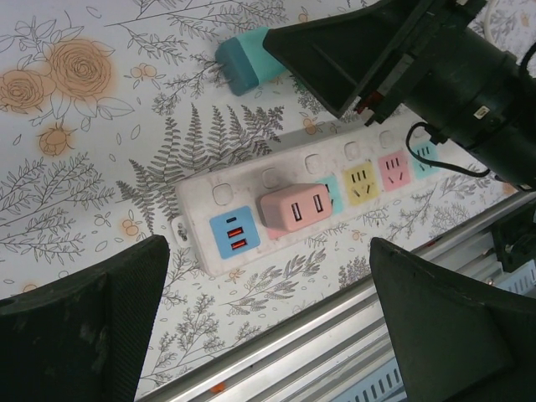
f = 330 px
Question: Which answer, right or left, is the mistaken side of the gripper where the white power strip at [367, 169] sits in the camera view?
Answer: Left

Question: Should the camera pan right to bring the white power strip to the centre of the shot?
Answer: Yes

